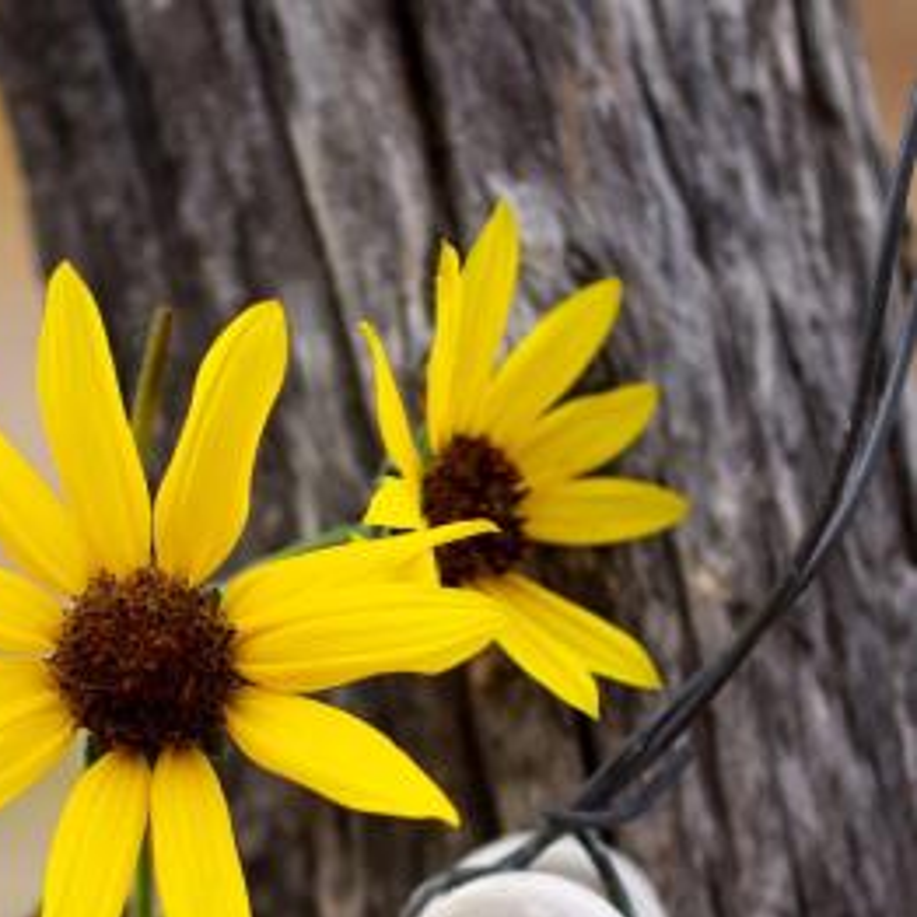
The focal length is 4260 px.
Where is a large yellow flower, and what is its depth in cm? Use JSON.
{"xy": [124, 645], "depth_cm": 56.7}
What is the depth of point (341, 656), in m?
0.57
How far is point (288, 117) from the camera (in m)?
0.68
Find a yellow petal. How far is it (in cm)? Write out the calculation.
Pixel: (92, 428)
Edges: (57, 267), (124, 575)
Apparent size = √((124 − 57)² + (575 − 267)²) = 315 px
Physical size ≈ 4.2 cm
Distance from the camera = focal length × physical size ÷ apparent size = 4260 × 4.2 ÷ 315 = 56.8 cm
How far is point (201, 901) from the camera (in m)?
0.57
